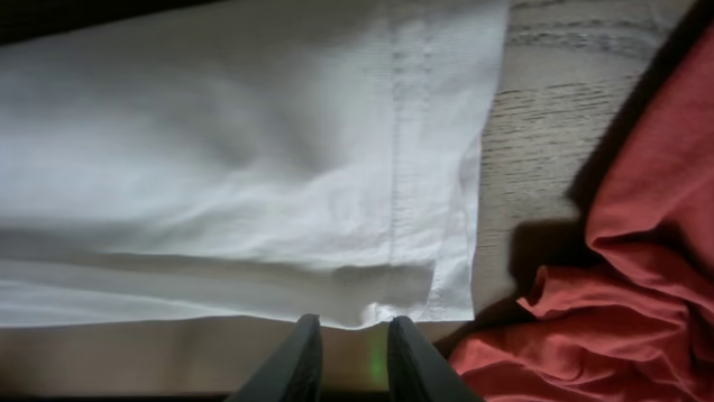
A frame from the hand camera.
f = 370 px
depth order point column 356, row 198 vs point column 355, row 307 - farther	Point column 355, row 307.
depth order point column 322, row 312 vs point column 47, row 172 - farther	Point column 322, row 312.
camera depth of point column 664, row 83	9.7 cm.
depth reading for point column 273, row 152	11.3 cm.
viewer distance to point column 359, row 147	11.1 cm.
